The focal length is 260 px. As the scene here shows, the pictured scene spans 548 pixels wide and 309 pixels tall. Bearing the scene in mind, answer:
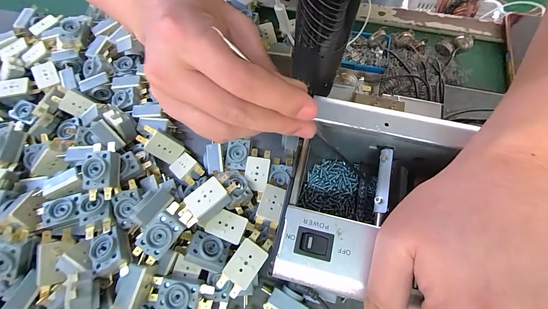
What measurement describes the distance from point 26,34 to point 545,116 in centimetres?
58.4

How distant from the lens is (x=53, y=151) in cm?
28.1

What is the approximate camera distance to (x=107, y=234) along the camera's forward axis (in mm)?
249

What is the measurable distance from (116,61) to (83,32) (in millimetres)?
68

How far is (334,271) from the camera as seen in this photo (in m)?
0.148

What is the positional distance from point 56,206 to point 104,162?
6.8 cm

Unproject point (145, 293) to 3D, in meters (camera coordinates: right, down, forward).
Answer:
(-0.121, 0.131, 0.244)

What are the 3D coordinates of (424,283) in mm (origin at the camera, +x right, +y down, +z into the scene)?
(71, 61, 122)

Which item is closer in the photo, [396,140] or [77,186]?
[396,140]

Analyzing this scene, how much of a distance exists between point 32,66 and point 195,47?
38.1cm

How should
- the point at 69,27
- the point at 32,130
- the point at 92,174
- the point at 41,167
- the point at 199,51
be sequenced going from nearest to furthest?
the point at 199,51 < the point at 92,174 < the point at 41,167 < the point at 32,130 < the point at 69,27

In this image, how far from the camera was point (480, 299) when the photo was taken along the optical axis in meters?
0.109

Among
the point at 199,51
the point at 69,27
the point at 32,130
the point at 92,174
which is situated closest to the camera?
the point at 199,51

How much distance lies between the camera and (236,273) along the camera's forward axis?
236 mm

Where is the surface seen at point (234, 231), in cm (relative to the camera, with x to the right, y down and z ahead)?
(-3.9, 7.7, 26.0)

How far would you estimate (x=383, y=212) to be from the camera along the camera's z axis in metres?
0.173

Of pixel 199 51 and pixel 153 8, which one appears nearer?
pixel 199 51

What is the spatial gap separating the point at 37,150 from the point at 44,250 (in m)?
0.137

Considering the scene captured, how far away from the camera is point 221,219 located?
263mm

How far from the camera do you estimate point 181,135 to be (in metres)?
0.334

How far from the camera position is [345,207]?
22.6 centimetres

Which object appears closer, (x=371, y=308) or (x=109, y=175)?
(x=371, y=308)

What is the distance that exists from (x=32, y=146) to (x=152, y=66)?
282 mm
